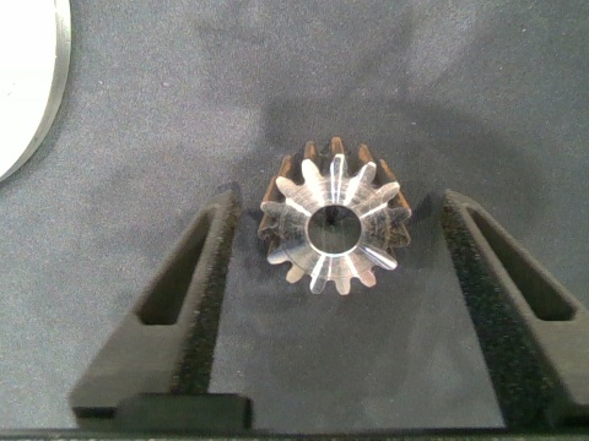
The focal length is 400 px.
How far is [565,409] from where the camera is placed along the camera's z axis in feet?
0.21

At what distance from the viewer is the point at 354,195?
105mm

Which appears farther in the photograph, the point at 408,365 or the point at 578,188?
the point at 408,365

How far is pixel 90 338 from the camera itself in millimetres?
163

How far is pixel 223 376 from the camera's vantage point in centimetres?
16.7

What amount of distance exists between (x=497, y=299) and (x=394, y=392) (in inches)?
3.82

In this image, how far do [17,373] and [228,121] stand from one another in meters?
0.15

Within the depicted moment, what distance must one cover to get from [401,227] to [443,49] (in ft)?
0.18

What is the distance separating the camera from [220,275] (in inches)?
3.95

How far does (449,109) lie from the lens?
0.398 feet

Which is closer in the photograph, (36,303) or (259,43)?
(259,43)

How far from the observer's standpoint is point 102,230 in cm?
14.4

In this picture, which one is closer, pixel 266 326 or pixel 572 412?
pixel 572 412

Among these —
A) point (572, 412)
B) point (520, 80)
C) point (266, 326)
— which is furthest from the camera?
point (266, 326)

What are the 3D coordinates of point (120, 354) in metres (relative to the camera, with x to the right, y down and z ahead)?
(-0.032, 0.024, 0.073)

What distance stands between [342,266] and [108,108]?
0.293 ft

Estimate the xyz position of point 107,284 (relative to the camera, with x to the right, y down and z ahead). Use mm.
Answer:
(-72, 25, 153)

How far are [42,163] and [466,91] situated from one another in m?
0.14

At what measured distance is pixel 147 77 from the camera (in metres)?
0.12

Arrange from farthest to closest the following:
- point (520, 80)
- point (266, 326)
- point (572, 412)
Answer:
1. point (266, 326)
2. point (520, 80)
3. point (572, 412)

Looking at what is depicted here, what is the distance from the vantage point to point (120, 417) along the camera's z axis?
6.3 cm

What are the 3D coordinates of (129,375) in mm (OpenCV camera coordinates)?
(-29, 27, 69)

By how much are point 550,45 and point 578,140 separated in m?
0.03
